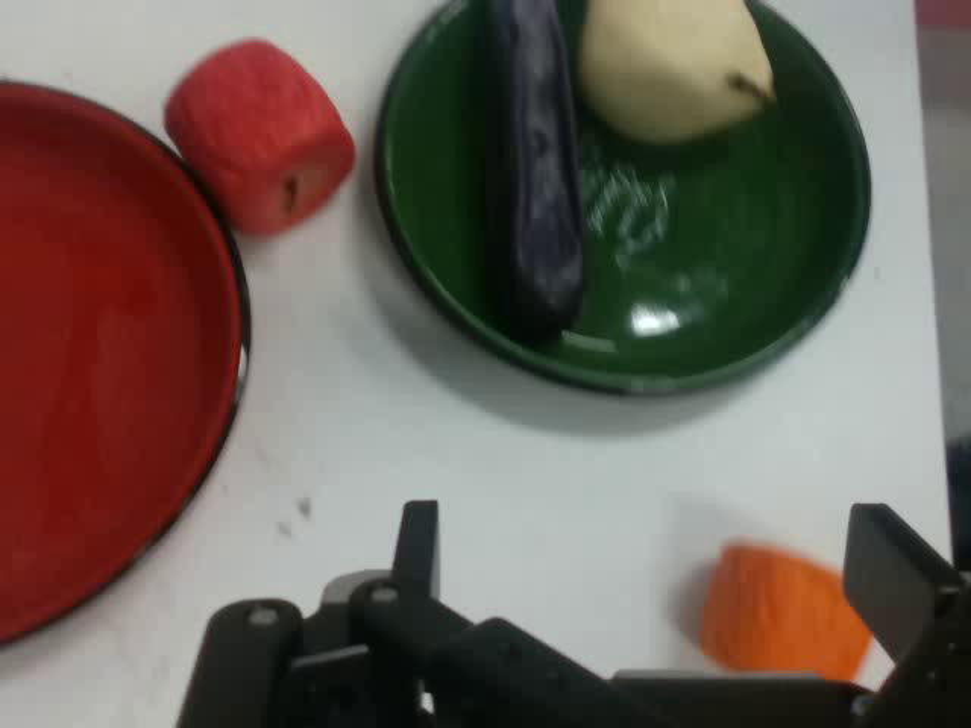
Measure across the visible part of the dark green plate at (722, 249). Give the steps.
True span ≈ 21.7 cm
Edge pixels: (379, 194), (869, 199)
Span in the image = sqrt((869 - 379)^2 + (199 - 194)^2) = 490 px
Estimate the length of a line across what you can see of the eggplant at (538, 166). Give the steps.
True span ≈ 3.1 cm
Edge pixels: (507, 169), (578, 163)
Span in the image = sqrt((578 - 507)^2 + (169 - 163)^2) = 71 px
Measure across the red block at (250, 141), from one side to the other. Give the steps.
True span ≈ 6.1 cm
Edge pixels: (202, 177), (322, 89)
Span in the image = sqrt((322 - 202)^2 + (177 - 89)^2) = 149 px
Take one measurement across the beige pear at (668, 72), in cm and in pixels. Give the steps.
True span ≈ 8.3 cm
Edge pixels: (580, 72), (771, 72)
Span in the image = 771 - 580 = 191 px
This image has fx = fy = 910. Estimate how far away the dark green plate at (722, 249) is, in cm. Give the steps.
Depth = focal length * true span / span in the image = 910 * 21.7 / 490 = 40.3 cm
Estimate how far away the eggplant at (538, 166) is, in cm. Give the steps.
Depth = focal length * true span / span in the image = 910 * 3.1 / 71 = 39.7 cm
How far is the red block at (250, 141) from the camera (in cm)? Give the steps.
Depth = focal length * true span / span in the image = 910 * 6.1 / 149 = 37.3 cm
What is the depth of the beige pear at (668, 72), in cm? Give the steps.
Depth = focal length * true span / span in the image = 910 * 8.3 / 191 = 39.5 cm
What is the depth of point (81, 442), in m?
0.367
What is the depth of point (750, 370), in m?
0.380
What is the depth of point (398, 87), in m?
0.412
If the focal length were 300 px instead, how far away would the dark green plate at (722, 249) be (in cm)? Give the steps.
Depth = focal length * true span / span in the image = 300 * 21.7 / 490 = 13.3 cm
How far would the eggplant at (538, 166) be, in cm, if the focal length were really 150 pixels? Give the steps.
Depth = focal length * true span / span in the image = 150 * 3.1 / 71 = 6.5 cm
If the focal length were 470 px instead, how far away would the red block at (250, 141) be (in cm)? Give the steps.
Depth = focal length * true span / span in the image = 470 * 6.1 / 149 = 19.2 cm
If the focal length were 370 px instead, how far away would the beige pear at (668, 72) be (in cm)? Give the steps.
Depth = focal length * true span / span in the image = 370 * 8.3 / 191 = 16.1 cm
